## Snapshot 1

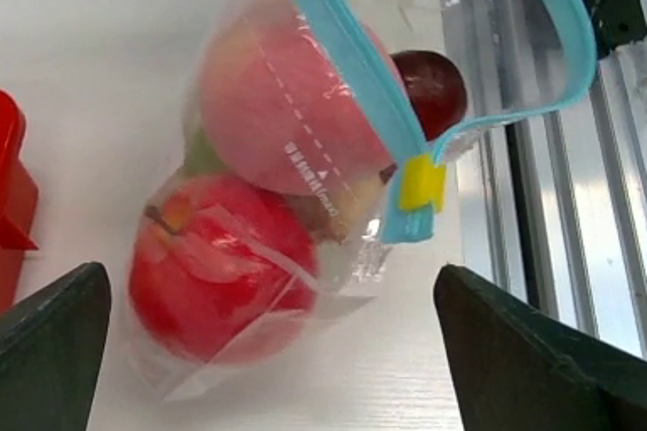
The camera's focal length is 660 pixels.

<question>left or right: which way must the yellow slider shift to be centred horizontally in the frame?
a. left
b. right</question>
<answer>a. left</answer>
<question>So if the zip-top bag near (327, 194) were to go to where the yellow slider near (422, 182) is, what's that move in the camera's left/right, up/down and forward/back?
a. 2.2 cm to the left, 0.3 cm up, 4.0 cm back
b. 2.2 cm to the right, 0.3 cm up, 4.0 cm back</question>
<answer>b. 2.2 cm to the right, 0.3 cm up, 4.0 cm back</answer>
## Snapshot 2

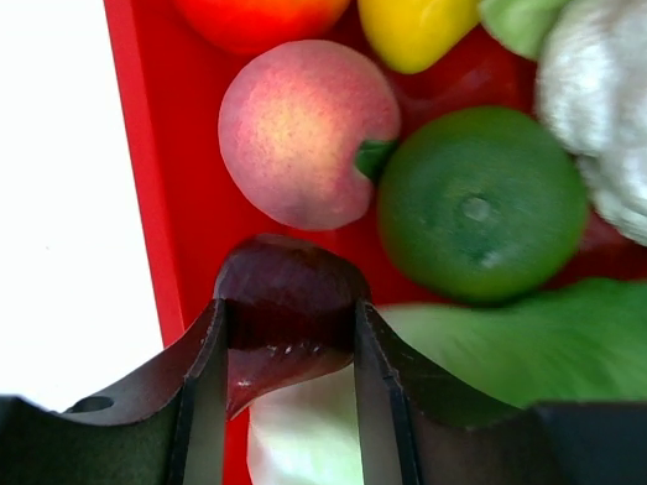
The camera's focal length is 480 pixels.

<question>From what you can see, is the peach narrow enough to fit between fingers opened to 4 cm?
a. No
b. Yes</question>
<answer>a. No</answer>
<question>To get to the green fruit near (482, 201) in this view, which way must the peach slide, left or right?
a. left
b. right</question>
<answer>b. right</answer>
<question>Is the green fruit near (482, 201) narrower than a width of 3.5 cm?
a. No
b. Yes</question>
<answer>a. No</answer>
